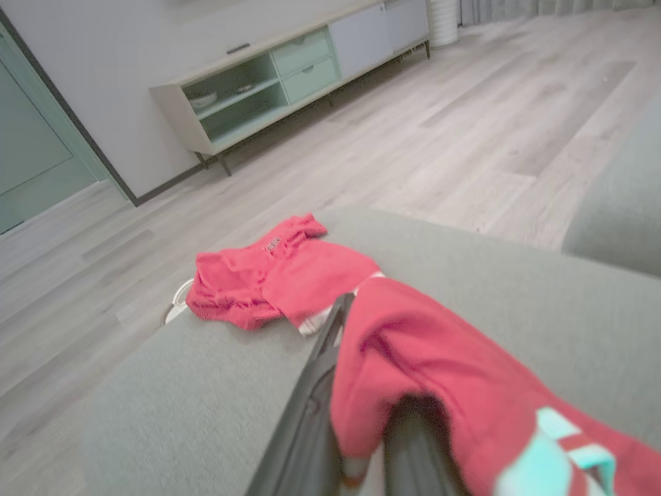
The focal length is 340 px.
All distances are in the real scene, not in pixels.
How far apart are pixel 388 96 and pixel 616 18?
1791mm

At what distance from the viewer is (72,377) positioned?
1054mm

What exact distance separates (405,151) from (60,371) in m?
1.563

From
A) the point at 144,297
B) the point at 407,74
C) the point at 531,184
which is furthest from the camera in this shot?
the point at 407,74

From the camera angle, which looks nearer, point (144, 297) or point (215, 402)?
point (215, 402)

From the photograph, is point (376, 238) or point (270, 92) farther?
point (270, 92)

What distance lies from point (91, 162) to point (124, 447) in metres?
2.942

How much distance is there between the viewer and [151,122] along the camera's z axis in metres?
2.021

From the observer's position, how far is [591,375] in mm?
233

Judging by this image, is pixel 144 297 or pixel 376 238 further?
pixel 144 297

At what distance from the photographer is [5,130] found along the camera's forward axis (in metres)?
2.372

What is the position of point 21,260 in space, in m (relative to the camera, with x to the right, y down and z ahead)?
(-1.764, 0.074, 2.024)

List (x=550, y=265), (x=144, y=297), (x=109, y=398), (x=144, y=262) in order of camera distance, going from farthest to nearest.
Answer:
(x=144, y=262) → (x=144, y=297) → (x=109, y=398) → (x=550, y=265)

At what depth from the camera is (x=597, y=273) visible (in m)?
0.314

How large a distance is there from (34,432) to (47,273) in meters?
1.089

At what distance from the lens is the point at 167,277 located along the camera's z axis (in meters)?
1.355

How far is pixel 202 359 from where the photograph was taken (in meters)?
0.399

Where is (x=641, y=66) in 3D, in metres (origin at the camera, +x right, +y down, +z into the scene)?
(1.531, -0.905, 1.567)

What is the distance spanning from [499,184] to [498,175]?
0.061 meters

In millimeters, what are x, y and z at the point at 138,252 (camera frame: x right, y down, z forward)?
(-871, 23, 1618)

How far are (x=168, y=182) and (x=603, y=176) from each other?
2208 millimetres

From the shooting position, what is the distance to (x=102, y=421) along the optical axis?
39.8 cm

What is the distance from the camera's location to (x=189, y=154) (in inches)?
86.70
